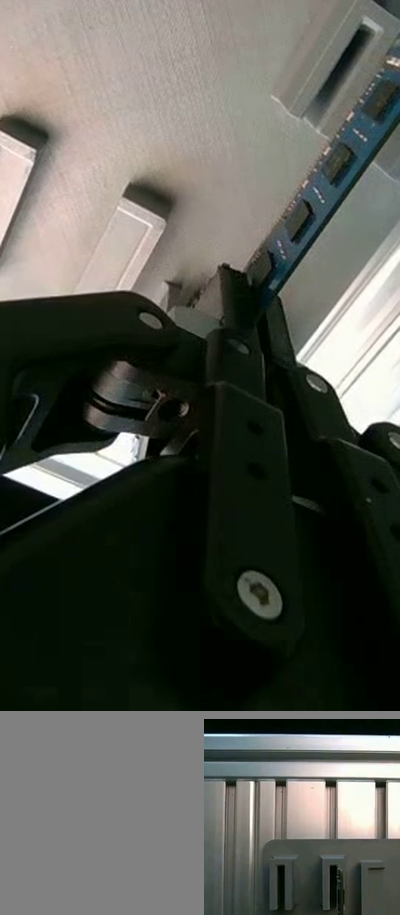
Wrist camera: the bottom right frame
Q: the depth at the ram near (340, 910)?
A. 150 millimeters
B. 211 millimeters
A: A.
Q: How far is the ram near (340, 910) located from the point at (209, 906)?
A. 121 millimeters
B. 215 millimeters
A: A.
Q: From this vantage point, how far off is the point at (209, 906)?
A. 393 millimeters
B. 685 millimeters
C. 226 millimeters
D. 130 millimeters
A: C.
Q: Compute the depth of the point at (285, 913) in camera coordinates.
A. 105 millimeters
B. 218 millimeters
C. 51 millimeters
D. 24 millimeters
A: B.
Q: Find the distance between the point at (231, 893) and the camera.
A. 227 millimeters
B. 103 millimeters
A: A.
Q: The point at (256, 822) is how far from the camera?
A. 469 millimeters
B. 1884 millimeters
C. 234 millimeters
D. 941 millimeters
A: C.
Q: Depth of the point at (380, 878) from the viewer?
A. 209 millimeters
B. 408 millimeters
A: A.
